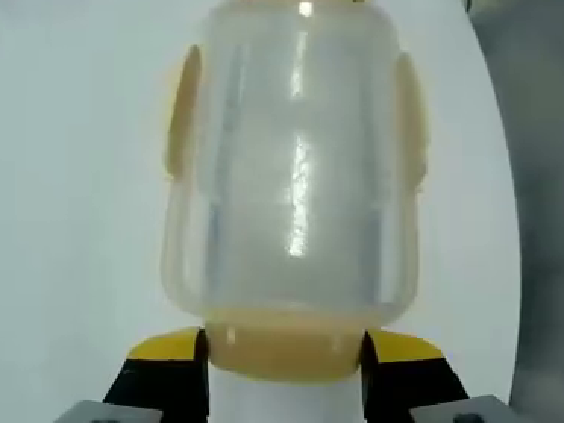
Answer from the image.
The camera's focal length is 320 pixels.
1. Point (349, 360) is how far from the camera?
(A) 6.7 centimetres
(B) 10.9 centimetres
B
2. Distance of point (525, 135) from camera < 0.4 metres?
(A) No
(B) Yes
B
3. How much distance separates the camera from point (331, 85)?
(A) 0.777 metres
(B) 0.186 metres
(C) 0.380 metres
B
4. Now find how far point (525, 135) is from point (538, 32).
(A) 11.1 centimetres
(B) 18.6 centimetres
A
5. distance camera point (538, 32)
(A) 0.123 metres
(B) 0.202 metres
B
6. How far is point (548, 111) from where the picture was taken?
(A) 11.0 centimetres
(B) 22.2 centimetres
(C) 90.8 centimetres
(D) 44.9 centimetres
B
